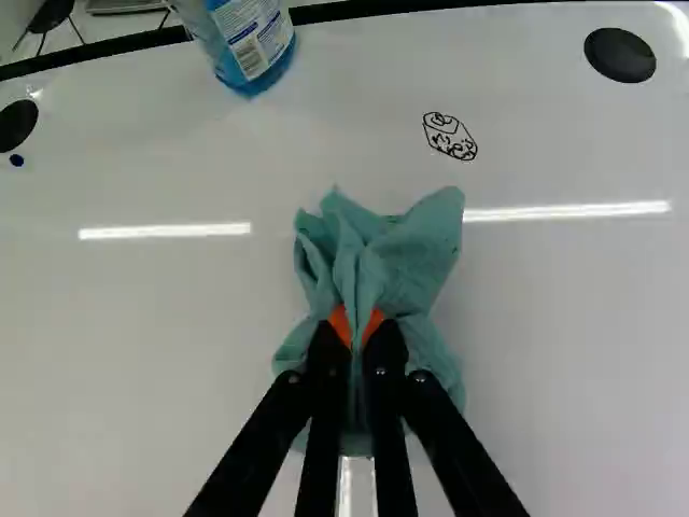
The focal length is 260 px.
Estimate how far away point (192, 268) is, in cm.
27.8
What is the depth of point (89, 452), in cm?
24.1
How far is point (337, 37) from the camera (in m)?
0.34
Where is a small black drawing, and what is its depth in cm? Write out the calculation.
Pixel: (450, 137)
Opposite edges: (422, 122), (477, 150)
Apparent size = √((477 - 422)² + (150 - 122)²) = 62 px
Actual size ≈ 7.0 cm
Distance from the camera = focal length × actual size / apparent size = 260 × 7.0 / 62 = 29.4 cm
